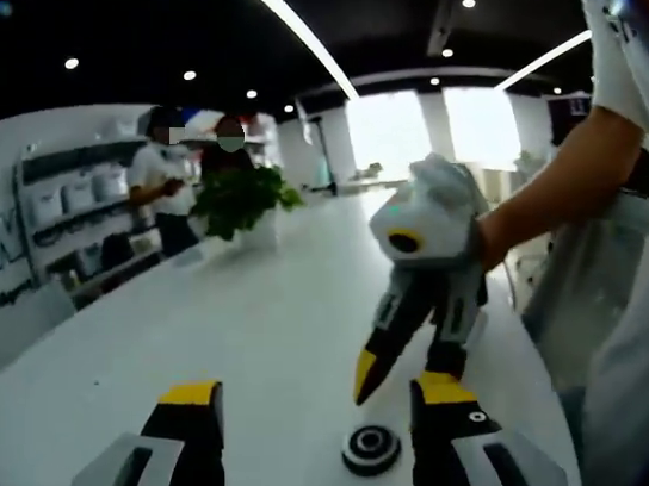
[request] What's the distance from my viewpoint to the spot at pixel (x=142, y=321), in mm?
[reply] Around 437 millimeters.
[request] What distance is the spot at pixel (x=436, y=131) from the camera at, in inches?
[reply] Estimated at 172.8 inches.
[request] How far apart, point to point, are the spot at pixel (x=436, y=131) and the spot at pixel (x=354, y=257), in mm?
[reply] Looks like 4934 millimeters.
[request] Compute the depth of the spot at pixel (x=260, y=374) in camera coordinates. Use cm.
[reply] Its depth is about 25.5 centimeters.
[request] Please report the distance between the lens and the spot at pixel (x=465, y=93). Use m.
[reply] Its depth is about 3.930 meters.
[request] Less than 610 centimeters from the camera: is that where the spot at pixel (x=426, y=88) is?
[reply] yep
